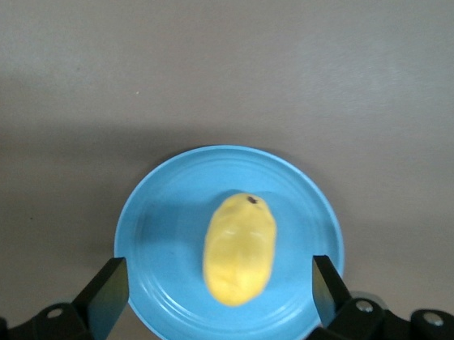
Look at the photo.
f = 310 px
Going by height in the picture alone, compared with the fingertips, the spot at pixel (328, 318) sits lower.
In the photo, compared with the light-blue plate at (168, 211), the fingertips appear lower.
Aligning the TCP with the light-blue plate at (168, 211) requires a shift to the left.
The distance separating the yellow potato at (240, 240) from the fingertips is 0.062 m.
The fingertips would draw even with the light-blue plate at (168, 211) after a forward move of 0.121 m.
